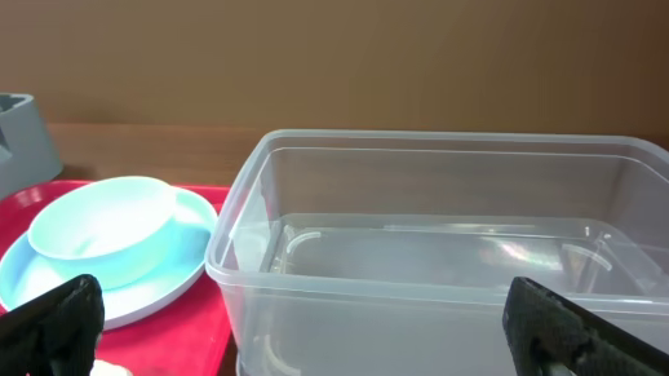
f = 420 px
To aim the arm at the red tray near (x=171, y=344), jog it 9.6 centimeters left and 18.5 centimeters down.
Projected onto the approach axis, the distance from the fingertips to the red tray comes to 13.9 centimeters.
